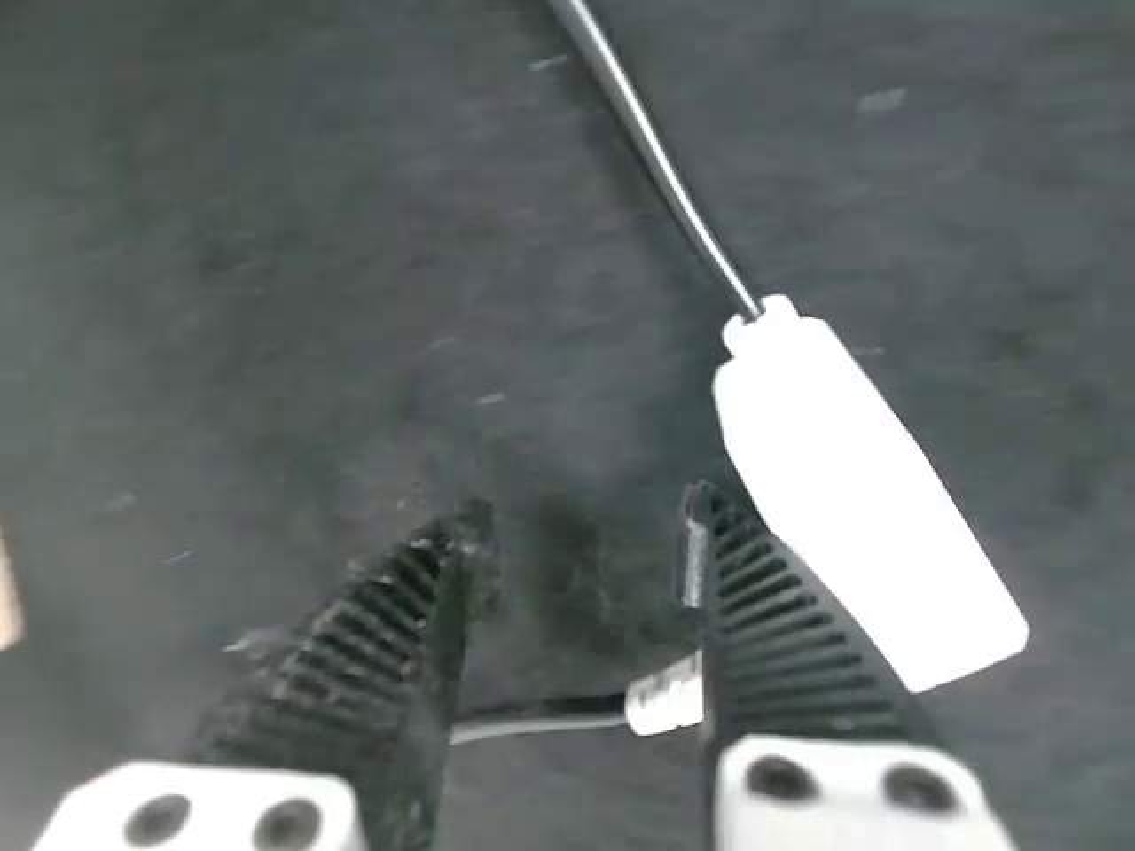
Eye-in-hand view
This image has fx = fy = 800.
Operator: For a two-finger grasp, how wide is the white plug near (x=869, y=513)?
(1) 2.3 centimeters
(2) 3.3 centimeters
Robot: 1
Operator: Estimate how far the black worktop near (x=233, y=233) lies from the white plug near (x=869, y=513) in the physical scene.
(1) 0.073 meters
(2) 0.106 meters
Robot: 2
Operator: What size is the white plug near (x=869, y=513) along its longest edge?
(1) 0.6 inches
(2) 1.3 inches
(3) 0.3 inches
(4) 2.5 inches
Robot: 4
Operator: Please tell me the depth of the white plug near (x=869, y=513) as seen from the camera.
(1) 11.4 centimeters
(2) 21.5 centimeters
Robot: 1
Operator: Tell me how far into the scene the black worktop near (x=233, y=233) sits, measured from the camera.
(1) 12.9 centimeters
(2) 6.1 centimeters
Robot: 1
